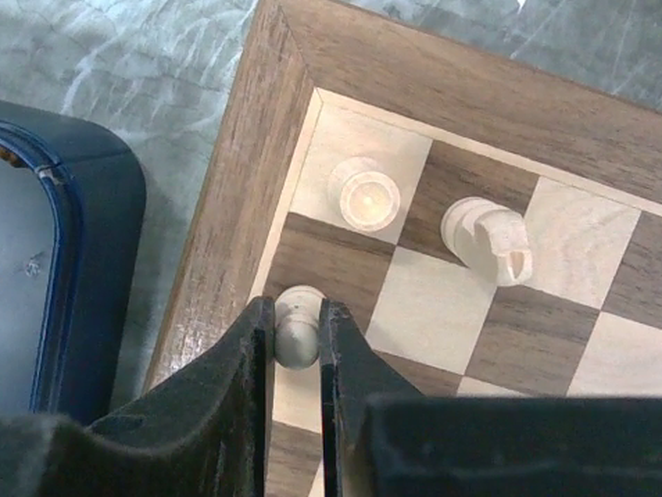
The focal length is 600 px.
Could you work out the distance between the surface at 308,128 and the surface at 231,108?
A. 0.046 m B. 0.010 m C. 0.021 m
C
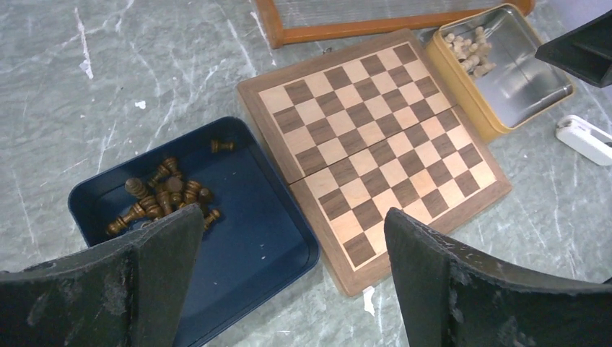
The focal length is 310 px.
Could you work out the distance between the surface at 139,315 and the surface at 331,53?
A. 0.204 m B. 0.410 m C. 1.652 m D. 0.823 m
B
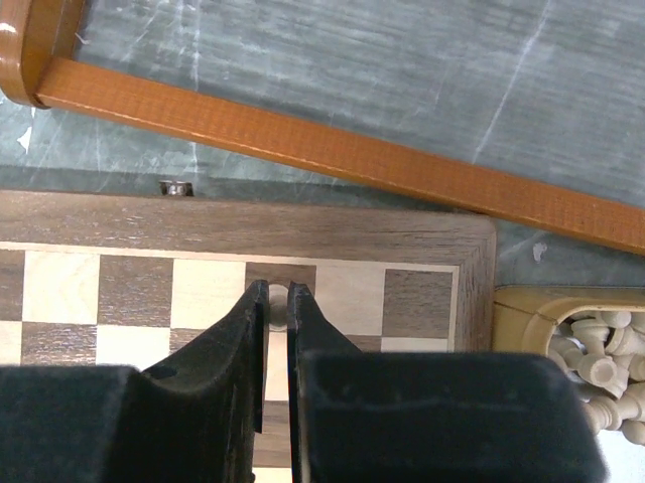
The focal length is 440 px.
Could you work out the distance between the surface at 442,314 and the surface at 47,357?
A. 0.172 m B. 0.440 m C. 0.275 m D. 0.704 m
A
